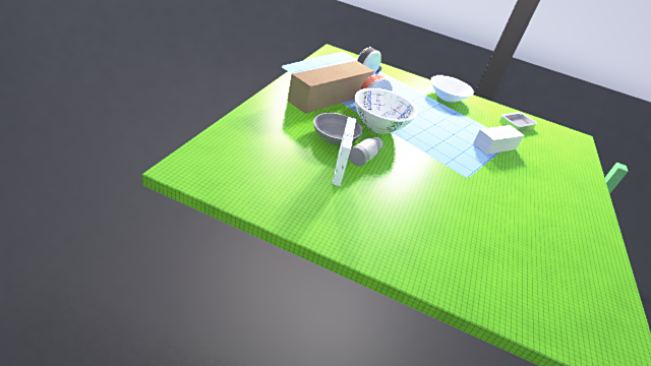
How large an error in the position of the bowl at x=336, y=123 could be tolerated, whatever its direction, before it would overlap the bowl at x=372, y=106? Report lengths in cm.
Approx. 1.7 centimetres.
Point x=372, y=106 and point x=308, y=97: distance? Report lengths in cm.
Approx. 18.0 centimetres.
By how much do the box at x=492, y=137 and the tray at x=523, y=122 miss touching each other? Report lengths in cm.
Approx. 7.9 centimetres.
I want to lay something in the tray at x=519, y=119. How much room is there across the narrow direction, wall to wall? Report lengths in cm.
Approx. 5.4 centimetres.
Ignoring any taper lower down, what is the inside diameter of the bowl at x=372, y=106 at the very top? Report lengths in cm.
Approx. 15.2 centimetres.
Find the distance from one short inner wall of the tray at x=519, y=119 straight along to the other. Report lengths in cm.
Approx. 8.4 centimetres.
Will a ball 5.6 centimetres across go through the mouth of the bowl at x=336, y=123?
Yes.
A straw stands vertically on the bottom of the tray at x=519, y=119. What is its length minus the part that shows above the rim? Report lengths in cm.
Approx. 1.2 centimetres.
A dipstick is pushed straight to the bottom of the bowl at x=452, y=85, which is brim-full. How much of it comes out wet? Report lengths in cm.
Approx. 3.8 centimetres.
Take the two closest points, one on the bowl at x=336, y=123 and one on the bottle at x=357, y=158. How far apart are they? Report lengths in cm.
Approx. 1.5 centimetres.
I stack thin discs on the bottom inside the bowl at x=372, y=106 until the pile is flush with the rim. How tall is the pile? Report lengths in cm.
Approx. 6.9 centimetres.
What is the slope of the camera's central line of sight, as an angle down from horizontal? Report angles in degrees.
Approx. 37 degrees.
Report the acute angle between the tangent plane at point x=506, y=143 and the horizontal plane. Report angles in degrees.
Approx. 89 degrees.
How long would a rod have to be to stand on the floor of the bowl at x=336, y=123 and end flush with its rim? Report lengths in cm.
Approx. 2.7 centimetres.
